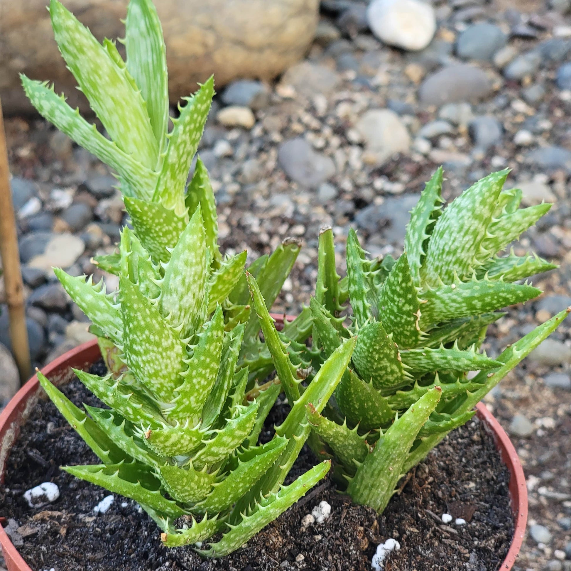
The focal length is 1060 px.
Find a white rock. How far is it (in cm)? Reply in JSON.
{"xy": [59, 252], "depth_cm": 39.9}
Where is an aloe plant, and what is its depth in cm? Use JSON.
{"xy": [186, 400], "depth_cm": 19.2}
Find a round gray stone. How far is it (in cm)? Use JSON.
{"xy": [455, 85], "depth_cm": 48.8}
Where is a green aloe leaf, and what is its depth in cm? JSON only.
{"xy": [183, 149], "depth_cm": 21.0}
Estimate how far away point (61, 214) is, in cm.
42.5
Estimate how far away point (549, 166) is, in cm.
44.9
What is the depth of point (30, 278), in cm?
38.1
